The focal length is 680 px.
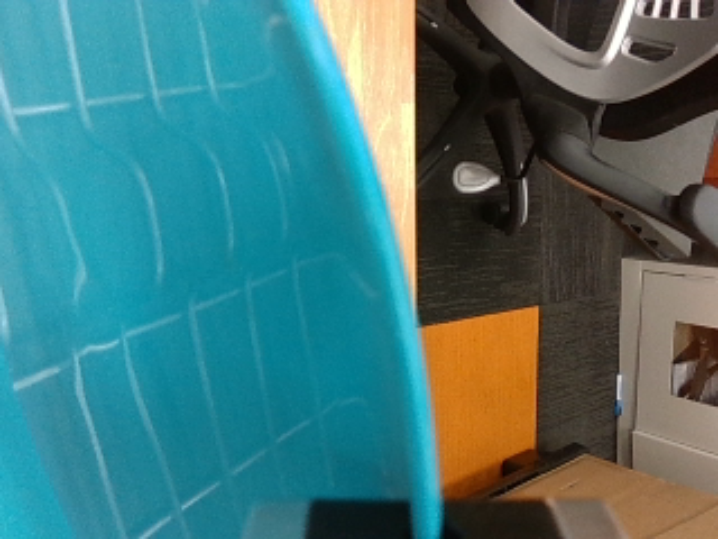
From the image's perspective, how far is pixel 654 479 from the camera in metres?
1.46

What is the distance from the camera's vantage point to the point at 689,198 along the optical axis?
779 millimetres

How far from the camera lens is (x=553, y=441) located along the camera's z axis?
1.69 metres

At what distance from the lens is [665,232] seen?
1012 mm

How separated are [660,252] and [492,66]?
0.42 meters

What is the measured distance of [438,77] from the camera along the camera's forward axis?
1294 millimetres

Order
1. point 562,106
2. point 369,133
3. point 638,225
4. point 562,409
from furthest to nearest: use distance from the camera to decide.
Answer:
point 562,409 > point 638,225 > point 562,106 > point 369,133

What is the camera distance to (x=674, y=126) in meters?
0.74

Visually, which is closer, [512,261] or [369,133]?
[369,133]

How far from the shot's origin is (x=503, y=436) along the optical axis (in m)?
1.57

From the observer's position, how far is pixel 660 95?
2.402ft

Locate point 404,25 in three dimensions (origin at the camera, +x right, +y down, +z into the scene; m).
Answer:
(0.019, -0.133, 0.378)

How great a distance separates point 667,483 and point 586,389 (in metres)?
0.36

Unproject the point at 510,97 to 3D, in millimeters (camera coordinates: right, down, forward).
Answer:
(245, -299, 1208)

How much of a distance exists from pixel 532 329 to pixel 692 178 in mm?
600

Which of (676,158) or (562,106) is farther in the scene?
(676,158)

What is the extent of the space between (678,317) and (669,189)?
2.581 ft
